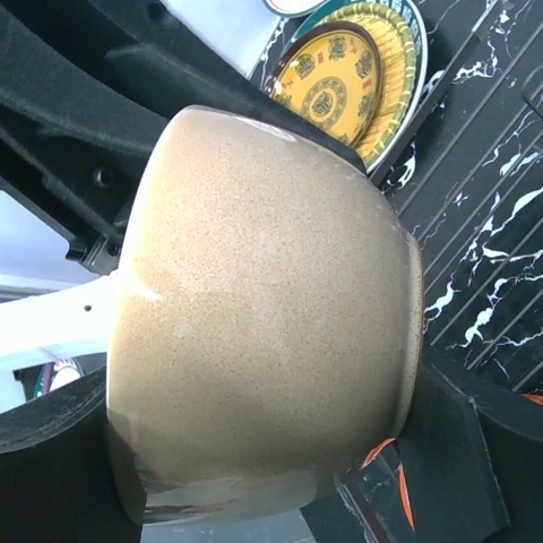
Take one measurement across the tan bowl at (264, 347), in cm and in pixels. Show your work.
True size ≈ 6.4 cm
Edges: (119, 309), (420, 344)
Size in pixels = √((420 - 119)² + (344 - 309)²) = 303 px
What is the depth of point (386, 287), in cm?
10.5
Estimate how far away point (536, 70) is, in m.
0.349
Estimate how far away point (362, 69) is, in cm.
43.9
